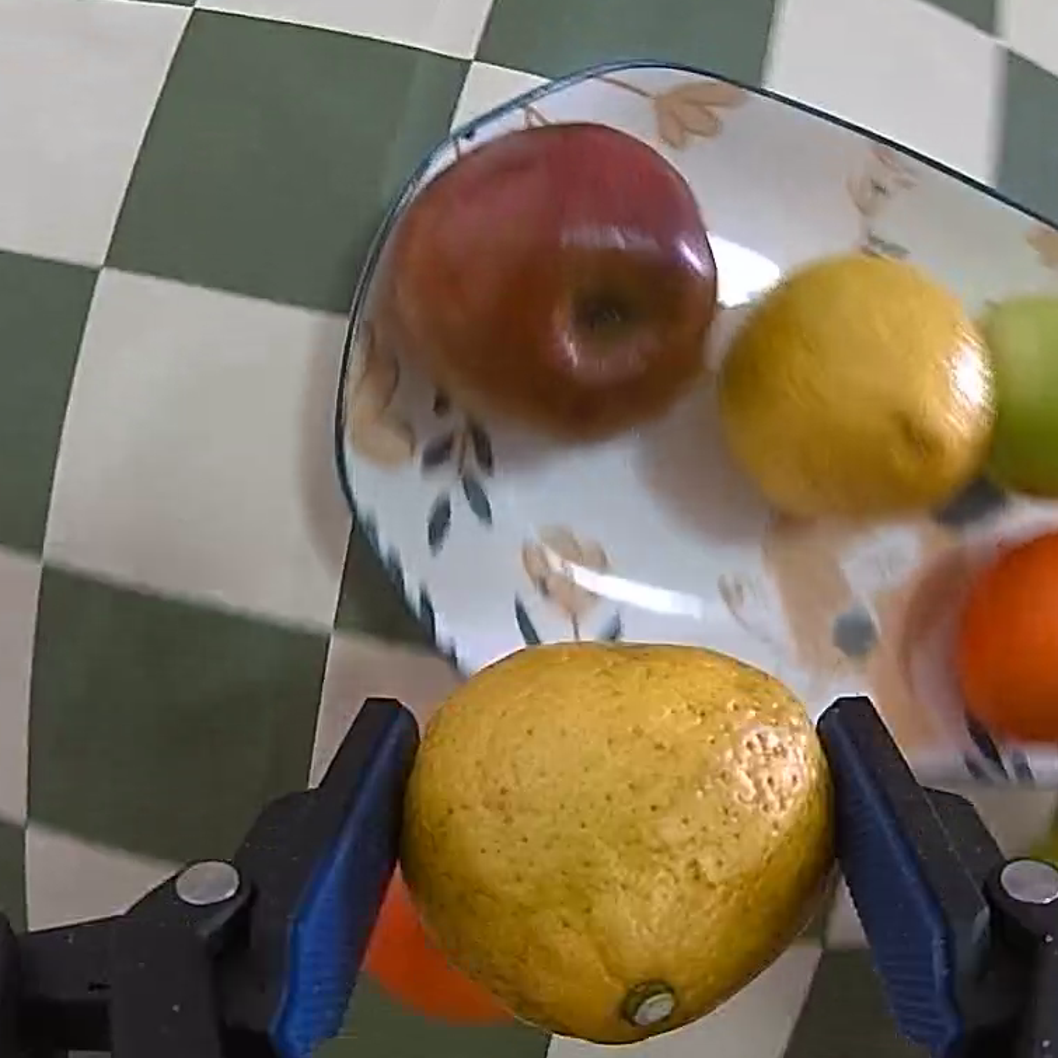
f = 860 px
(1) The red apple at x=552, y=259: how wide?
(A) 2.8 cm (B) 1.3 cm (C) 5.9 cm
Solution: C
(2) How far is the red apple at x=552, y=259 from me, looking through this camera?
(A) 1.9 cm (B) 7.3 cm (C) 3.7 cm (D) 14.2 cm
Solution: D
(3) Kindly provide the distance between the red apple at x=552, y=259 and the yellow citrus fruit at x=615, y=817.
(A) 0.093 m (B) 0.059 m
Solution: A
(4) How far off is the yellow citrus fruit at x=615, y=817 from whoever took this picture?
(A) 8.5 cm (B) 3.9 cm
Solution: A
